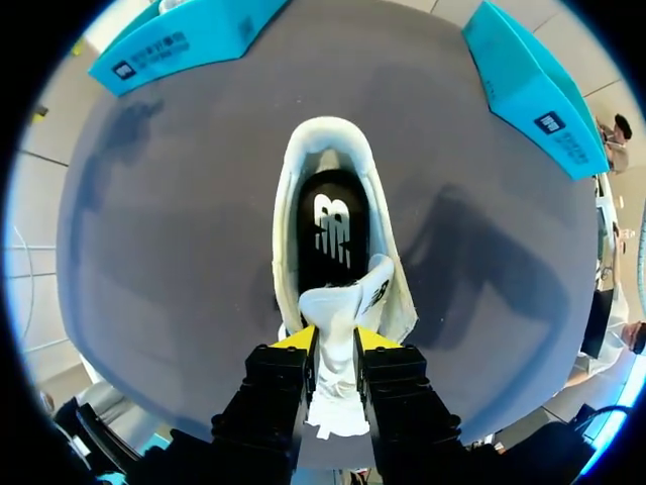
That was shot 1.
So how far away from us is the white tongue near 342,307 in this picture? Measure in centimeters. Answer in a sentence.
The estimated depth of the white tongue near 342,307 from the camera is 10.6 cm.
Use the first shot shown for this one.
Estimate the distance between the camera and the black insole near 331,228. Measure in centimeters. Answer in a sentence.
Seen from the camera, the black insole near 331,228 lies at a depth of 17.1 cm.
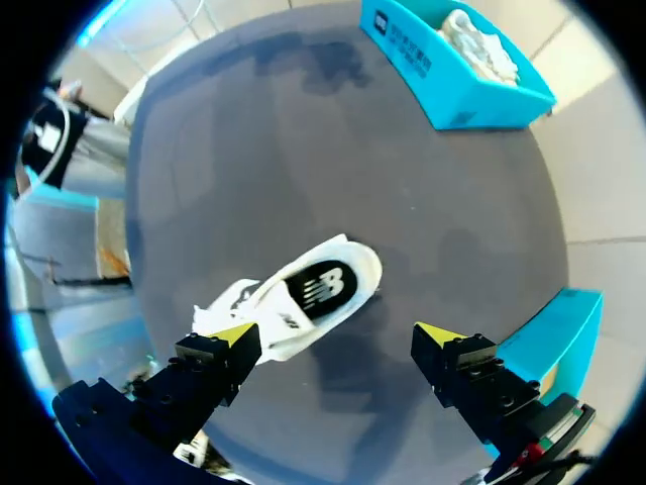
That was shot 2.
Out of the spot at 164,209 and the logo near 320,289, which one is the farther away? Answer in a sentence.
Of the two, the spot at 164,209 and the logo near 320,289, the farther is the spot at 164,209.
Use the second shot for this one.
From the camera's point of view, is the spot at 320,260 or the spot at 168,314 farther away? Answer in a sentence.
Seen from the camera, of the spot at 168,314 and the spot at 320,260 the further one is the spot at 168,314.
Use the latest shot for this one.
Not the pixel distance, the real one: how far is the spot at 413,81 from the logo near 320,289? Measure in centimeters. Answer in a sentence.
The vector from the spot at 413,81 to the logo near 320,289 has a length of 37.9 cm.
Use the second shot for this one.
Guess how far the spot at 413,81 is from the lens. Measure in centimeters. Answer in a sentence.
The distance from the camera to the spot at 413,81 comes out to 27.3 cm.
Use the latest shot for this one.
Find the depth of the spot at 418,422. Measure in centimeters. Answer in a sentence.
The spot at 418,422 has a depth from the camera of 28.5 cm.
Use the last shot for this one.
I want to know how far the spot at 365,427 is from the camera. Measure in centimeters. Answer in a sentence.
From the look of it, the spot at 365,427 is 28.3 cm from the camera.
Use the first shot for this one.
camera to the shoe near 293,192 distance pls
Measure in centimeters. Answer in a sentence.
The shoe near 293,192 appears at a camera distance of 12.6 cm.
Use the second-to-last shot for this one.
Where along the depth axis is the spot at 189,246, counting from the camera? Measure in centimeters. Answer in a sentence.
The spot at 189,246 appears at a camera distance of 20.1 cm.
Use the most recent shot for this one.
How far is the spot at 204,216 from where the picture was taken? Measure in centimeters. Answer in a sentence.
From where the picture was taken, the spot at 204,216 is about 28.8 cm away.
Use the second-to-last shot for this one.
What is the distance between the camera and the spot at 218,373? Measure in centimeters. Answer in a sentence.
The range from the camera to the spot at 218,373 is 20.4 cm.
